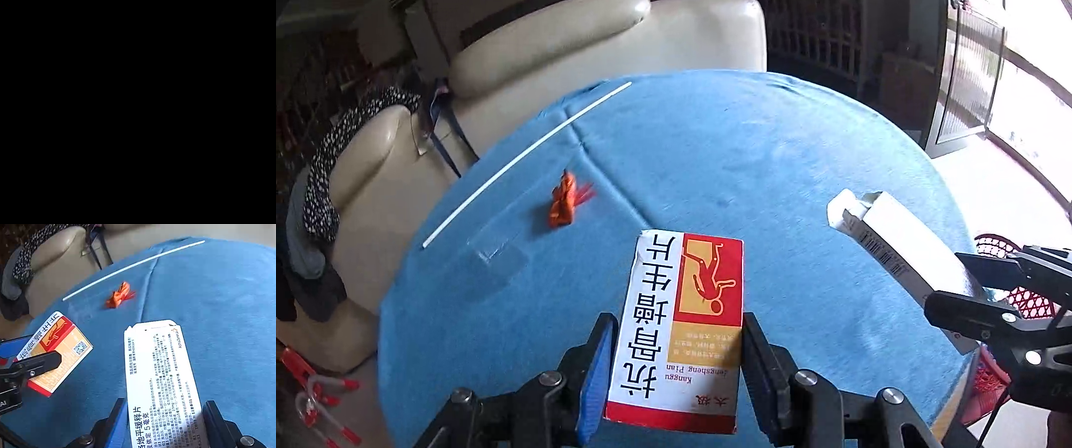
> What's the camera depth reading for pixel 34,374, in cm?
about 15.3 centimeters
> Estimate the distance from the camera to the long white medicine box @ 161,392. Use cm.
about 11.9 centimeters
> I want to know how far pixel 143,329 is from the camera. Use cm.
about 15.5 centimeters
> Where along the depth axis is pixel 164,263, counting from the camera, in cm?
about 56.6 centimeters
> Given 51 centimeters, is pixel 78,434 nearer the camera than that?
yes
